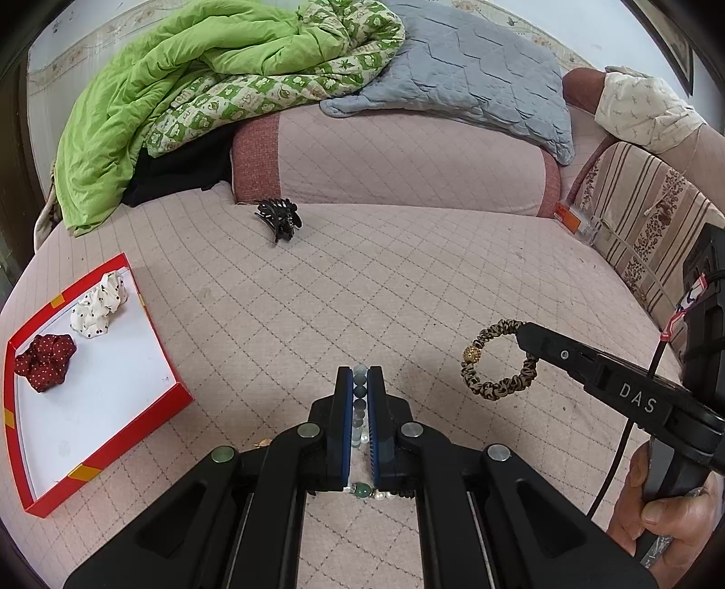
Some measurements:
Need depth of the point at (320, 300) from the camera.
=> 12.2 inches
Of the point at (569, 428) and the point at (568, 135), which lies nearer to the camera?
=> the point at (569, 428)
Please tell me the depth of the pink bolster at (399, 158) as seen from the camera.
=> 18.9 inches
In this picture, how far from the camera is the point at (365, 147)?
=> 18.1 inches
The point at (549, 367) and the point at (152, 261): which of them is farther from the lens?
=> the point at (152, 261)
the depth at the point at (345, 181)?
=> 19.3 inches
If you stretched a string from the point at (549, 367) straight to the pink bolster at (399, 158), how long would it be?
=> 17.2 inches
